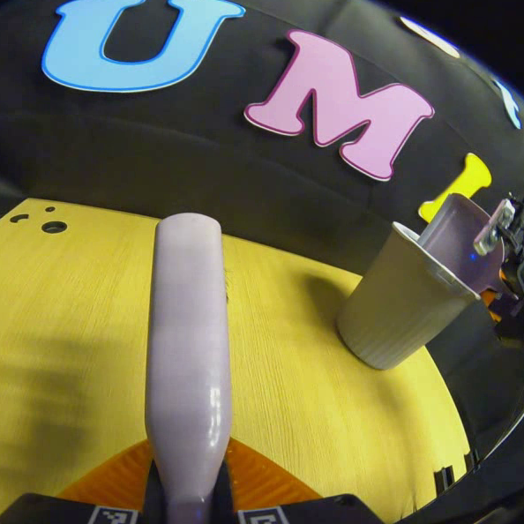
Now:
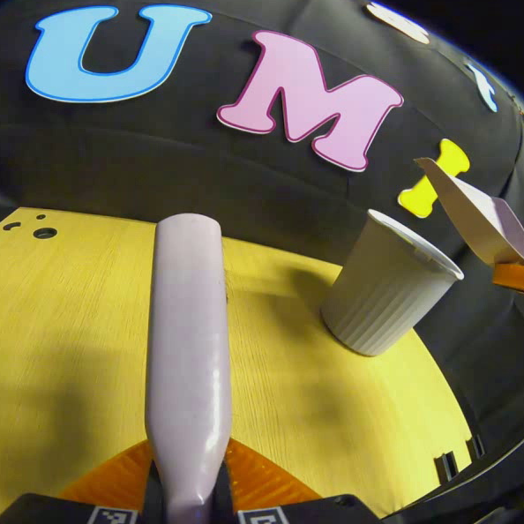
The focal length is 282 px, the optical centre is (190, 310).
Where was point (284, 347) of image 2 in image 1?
[297, 355]
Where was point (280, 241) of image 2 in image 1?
[300, 247]
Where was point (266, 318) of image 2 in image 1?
[280, 325]
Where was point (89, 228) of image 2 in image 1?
[101, 223]
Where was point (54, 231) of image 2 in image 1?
[64, 225]
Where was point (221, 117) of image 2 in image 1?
[249, 116]
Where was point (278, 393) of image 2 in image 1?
[292, 405]
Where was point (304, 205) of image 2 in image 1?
[324, 211]
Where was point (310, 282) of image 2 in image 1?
[327, 291]
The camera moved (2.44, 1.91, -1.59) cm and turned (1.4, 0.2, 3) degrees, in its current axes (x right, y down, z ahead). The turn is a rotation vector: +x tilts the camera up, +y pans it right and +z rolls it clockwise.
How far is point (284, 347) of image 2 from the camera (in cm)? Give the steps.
Match in image 1: (297, 355)
Lens distortion: too large to triangulate
Depth ≈ 43.7 cm
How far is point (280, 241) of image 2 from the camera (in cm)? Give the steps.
Match in image 1: (300, 247)
Lens distortion: too large to triangulate
Depth ≈ 67.4 cm
